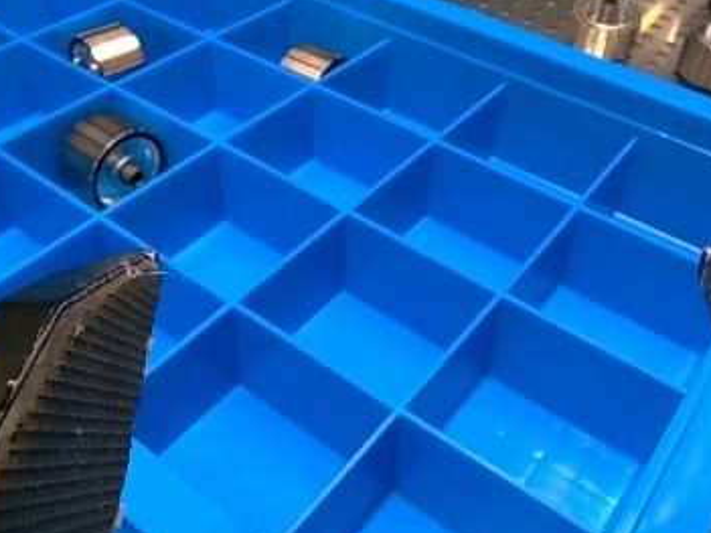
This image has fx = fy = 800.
Prompt: Please give distance of point column 225, row 252 from point column 290, row 242. Report lengths in millimetres.
Response: 23 mm

Prompt: Please give distance of point column 562, row 140 from point column 246, row 305. Report lengths in millimetres.
Response: 133 mm

Prompt: Please give distance of point column 55, row 3 from point column 156, row 481. Report lengths in millimetres.
Response: 260 mm

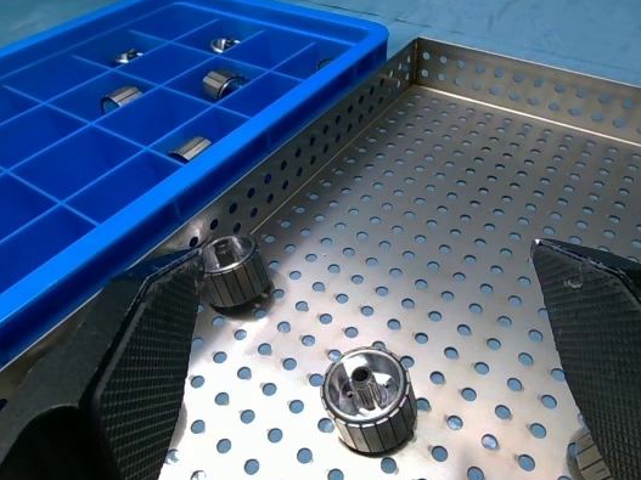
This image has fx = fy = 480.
Prompt: Please give distance of point column 511, row 326 from point column 421, row 423. Report lengths in millimetres.
Response: 68 mm

Prompt: Please give distance of point column 543, row 213 from point column 461, row 351. Report lengths in millimetres.
Response: 114 mm

Prompt: Please give distance of point column 492, row 9 from point column 589, row 413. Report lengths in millimetres.
Response: 537 mm

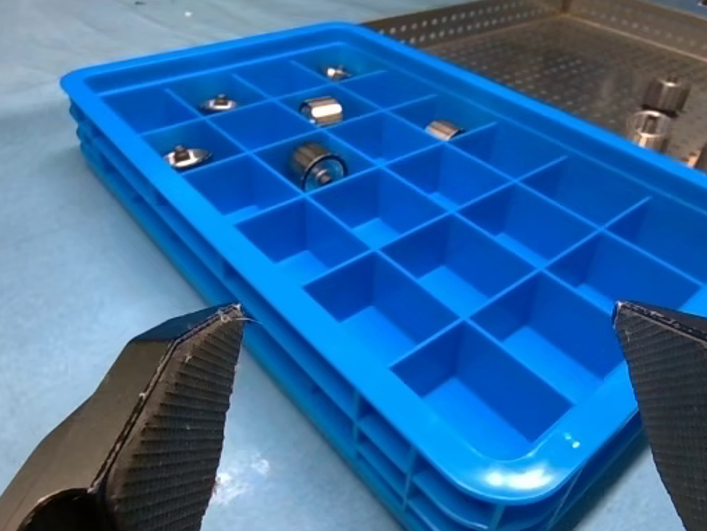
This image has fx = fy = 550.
Prompt: Please give distance of point column 272, row 359 from point column 279, row 474. Report lengths in millimetres.
Response: 44 mm

Prompt: Please give distance of point column 531, row 352 from point column 688, row 223. Report lengths in millimetres.
Response: 107 mm

Prompt: Please give distance of point column 279, row 239 from point column 482, row 476. Report lengths in millimetres.
Response: 166 mm

